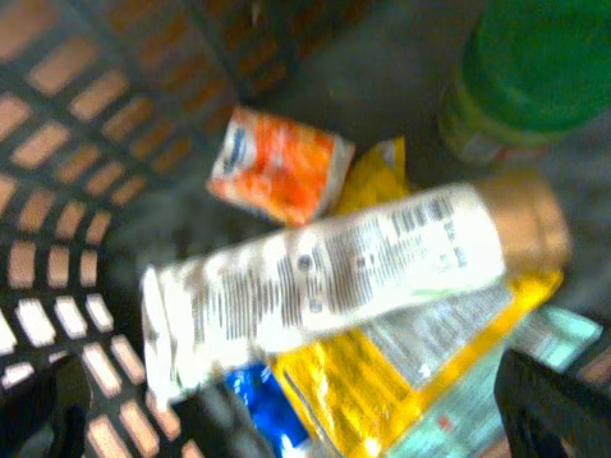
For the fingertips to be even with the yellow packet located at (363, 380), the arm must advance 8 cm.
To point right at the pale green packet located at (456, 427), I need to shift 8 cm right and 10 cm down.
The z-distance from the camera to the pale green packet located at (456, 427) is 20 cm.
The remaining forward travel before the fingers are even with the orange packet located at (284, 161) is 15 cm.
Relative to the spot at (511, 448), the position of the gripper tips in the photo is higher.
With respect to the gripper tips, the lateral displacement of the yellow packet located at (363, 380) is 3 cm right.
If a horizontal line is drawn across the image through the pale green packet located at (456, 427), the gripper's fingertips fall above it.
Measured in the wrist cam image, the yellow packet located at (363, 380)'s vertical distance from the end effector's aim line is 9 cm down.
